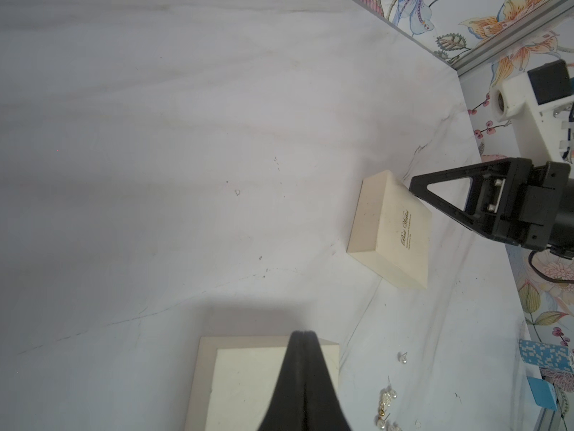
further back: point x=225, y=168 or point x=441, y=92	point x=441, y=92
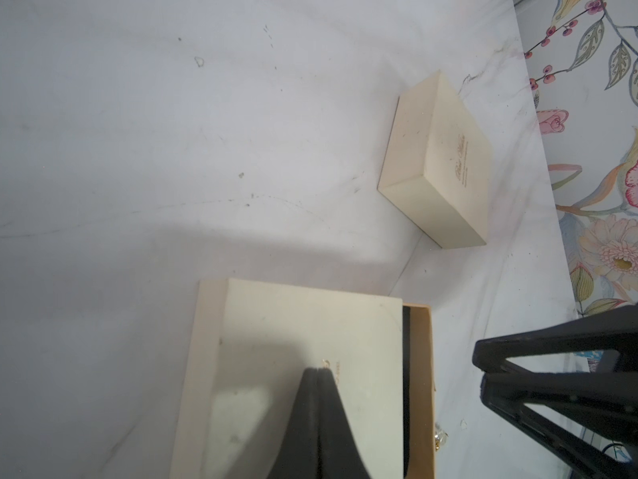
further back: point x=111, y=355 or point x=207, y=57	point x=207, y=57
